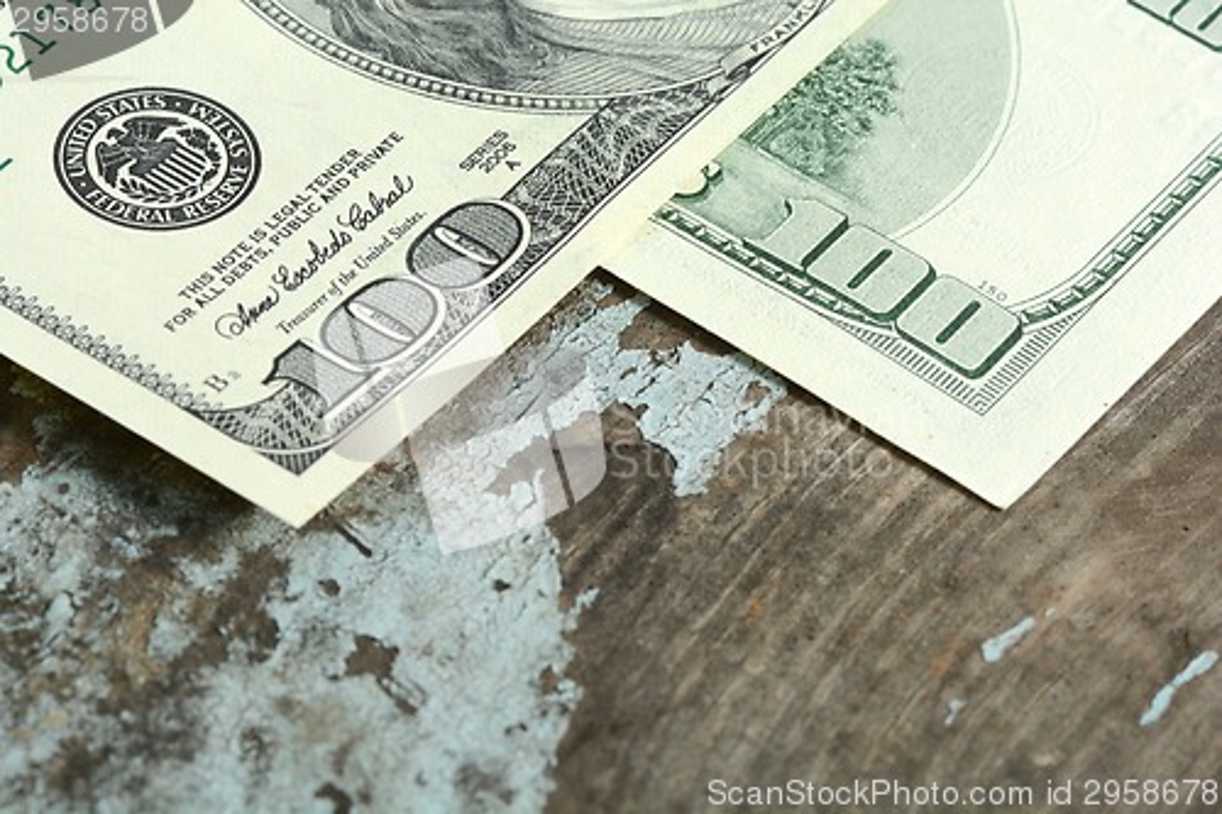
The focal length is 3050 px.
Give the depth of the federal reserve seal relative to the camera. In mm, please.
243
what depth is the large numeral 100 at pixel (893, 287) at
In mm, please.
239
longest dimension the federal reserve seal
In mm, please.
16
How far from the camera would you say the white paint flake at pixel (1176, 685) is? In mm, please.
221
